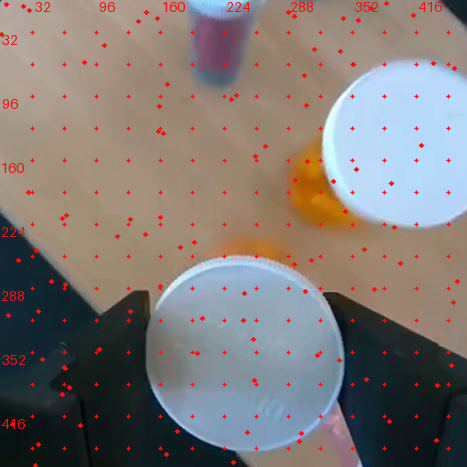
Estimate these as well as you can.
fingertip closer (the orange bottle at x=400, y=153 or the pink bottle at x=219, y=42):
The orange bottle
